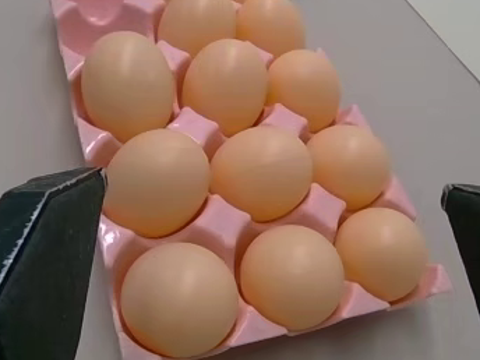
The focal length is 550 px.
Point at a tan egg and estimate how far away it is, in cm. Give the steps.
Location: (177, 290)
Endpoints: (120, 300), (237, 300)
Size in pixels = 237 - 120 = 117 px
Real size ~ 4.0 cm
Depth = focal length * real size / size in pixels = 550 * 4.0 / 117 = 18.8 cm
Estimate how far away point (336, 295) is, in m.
0.19
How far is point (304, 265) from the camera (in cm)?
19.3
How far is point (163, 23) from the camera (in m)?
0.28
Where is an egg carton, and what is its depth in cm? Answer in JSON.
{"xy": [109, 11], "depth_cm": 31.2}
